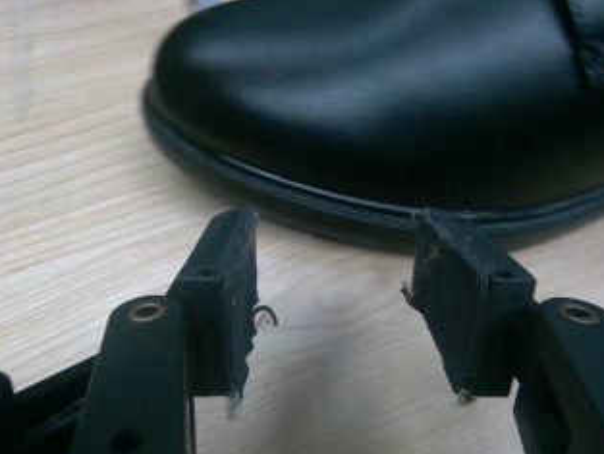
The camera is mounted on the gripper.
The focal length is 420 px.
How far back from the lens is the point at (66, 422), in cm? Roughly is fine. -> 6 cm
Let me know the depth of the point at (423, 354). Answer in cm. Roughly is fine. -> 14 cm
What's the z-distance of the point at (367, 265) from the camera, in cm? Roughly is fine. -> 15 cm
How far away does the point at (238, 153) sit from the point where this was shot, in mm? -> 133 mm
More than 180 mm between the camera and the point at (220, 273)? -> No
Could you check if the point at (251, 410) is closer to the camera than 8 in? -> Yes
